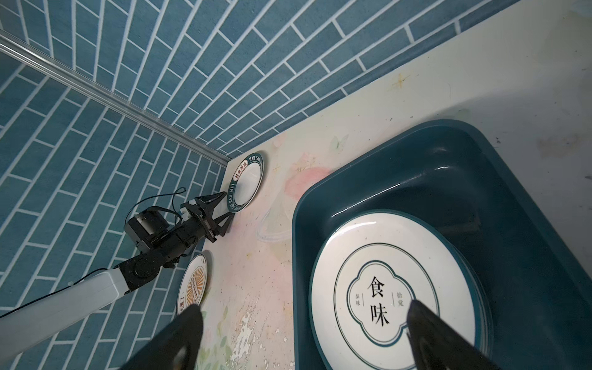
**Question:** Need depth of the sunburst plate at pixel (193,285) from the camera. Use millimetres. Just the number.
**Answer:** 644

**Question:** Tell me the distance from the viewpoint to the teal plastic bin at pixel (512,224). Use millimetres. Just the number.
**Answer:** 193

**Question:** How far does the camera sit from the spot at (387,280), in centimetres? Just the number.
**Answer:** 22.9

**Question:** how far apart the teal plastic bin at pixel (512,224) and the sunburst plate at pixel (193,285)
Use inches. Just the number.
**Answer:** 29.0

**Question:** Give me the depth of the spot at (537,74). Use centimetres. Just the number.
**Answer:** 24.4

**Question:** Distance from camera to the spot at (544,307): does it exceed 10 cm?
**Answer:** Yes

